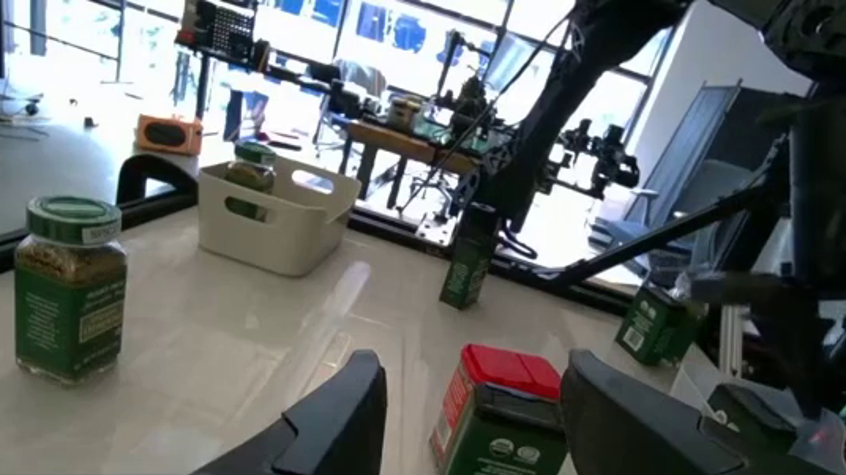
Measuring distance in pixels from the image's bottom edge, which of the red lid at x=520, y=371 or the green-lidded jar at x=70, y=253 is farther?

the green-lidded jar

If y coordinates were measured upward from the bottom edge of the photo, which of the red lid or the green-lidded jar would have the larger y?

the green-lidded jar

A bar sliding in from the right side of the image would reach which one last, the red lid or the green-lidded jar?

the green-lidded jar

Which direction would be a mistaken instruction for sliding from the red lid over to the green-lidded jar in this image, right or left?

right

